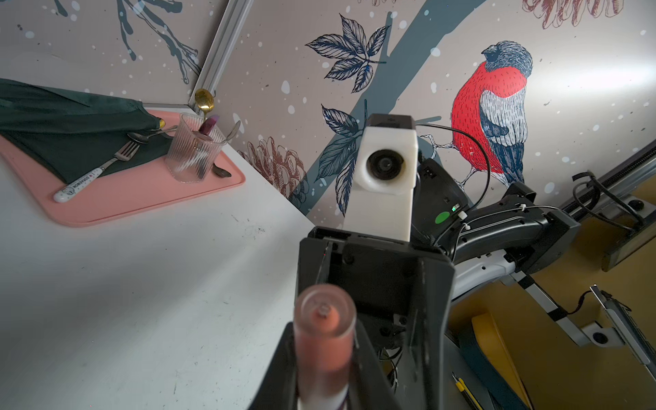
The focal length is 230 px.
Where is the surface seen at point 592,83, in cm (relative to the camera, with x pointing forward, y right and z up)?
(51.2, 60.0, 24.4)

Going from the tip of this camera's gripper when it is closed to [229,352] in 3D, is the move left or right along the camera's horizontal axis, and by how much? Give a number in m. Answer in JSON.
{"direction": "left", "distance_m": 0.139}

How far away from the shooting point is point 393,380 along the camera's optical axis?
38.7 cm

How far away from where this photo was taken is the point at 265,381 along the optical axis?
0.210 ft

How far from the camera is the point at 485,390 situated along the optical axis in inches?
27.49

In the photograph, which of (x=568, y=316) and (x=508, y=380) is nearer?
(x=568, y=316)

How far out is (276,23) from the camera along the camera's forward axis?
25.67 inches

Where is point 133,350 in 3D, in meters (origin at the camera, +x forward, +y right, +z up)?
(0.277, -0.230, -0.170)

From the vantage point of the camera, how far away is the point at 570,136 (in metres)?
0.553

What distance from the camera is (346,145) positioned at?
2.318 feet

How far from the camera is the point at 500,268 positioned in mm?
379

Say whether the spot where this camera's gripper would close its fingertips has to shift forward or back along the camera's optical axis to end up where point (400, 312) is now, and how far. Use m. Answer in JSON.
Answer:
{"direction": "forward", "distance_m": 0.066}

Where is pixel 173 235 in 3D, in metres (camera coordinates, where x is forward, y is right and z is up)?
(0.408, -0.266, -0.058)

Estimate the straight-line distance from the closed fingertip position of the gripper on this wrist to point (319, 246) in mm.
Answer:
60

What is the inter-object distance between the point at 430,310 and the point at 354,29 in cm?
68.1

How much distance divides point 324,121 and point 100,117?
20.20 inches

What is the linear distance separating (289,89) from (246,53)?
0.551 feet

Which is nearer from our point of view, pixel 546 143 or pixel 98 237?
pixel 98 237

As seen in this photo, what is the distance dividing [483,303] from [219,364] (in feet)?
2.661

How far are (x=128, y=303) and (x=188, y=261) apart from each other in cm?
9.7

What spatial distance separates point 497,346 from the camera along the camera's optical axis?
27.90 inches

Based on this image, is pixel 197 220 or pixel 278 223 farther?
pixel 278 223

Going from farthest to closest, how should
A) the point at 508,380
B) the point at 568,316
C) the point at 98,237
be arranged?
the point at 508,380 > the point at 568,316 > the point at 98,237

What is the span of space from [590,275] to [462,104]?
0.546 meters

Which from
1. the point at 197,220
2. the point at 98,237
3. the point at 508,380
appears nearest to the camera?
the point at 98,237

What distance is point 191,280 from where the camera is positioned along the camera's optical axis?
1.231 feet

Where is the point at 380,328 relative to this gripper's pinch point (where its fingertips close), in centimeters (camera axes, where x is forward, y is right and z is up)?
(7.1, 4.1, -3.6)
